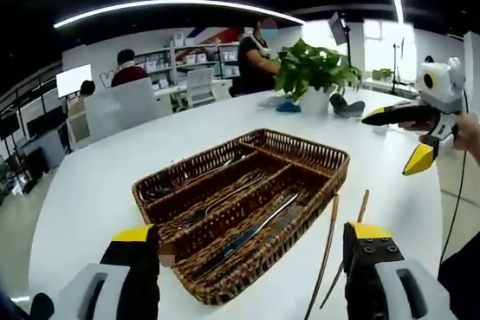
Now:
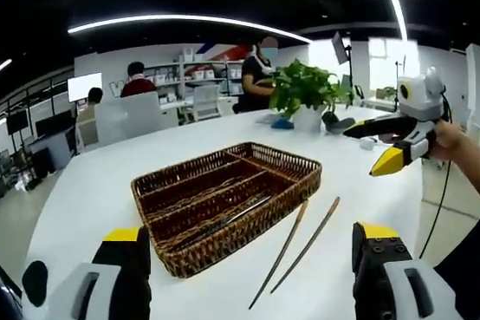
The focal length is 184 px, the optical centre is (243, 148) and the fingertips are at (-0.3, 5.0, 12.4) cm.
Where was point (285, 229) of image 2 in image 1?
[322, 231]
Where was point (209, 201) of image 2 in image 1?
[234, 207]
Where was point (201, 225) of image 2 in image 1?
[226, 236]
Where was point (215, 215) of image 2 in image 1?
[240, 222]
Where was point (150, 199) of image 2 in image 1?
[158, 208]
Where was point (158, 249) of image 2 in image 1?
[179, 273]
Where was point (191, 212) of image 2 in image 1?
[213, 223]
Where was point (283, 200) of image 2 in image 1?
[320, 200]
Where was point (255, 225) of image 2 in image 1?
[294, 232]
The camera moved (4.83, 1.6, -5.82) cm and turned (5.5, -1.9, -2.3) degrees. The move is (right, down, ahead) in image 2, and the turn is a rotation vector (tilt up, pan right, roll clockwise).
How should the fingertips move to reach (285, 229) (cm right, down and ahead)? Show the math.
Match in image 1: (322, 231)
Lens distortion: too large to triangulate
Depth ≈ 27.2 cm
Right of the camera ≈ 6.9 cm
Down from the camera ≈ 13.1 cm
From the fingertips = (right, down, depth) − fingertips = (6.9, 13.1, 27.2) − (-0.3, 5.0, 12.4) = (7.2, 8.1, 14.8) cm
Between the fingers? no
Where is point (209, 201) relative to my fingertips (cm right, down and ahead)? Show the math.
Match in image 1: (234, 207)
Lens distortion: small
Without the rotation = (234, 207) rotated by (-5.5, 1.9, 2.3) degrees = (237, 227)
Disparity in x = 237 − 209 = 28 px
Pixels from centre = 237 − 243 = -6 px
Depth = (focal length × move right − pixels from centre × move ahead) ÷ disparity = (184 × 4.83 − (-6) × (-5.82)) ÷ 28 = (888.72 − 34.92) ÷ 28 = 853.8 ÷ 28 = 30.5 cm
Right of the camera ≈ -5.9 cm
Down from the camera ≈ 9.1 cm
From the fingertips = (right, down, depth) − fingertips = (-5.9, 9.1, 30.5) − (-0.3, 5.0, 12.4) = (-5.6, 4.1, 18.1) cm
Between the fingers? no
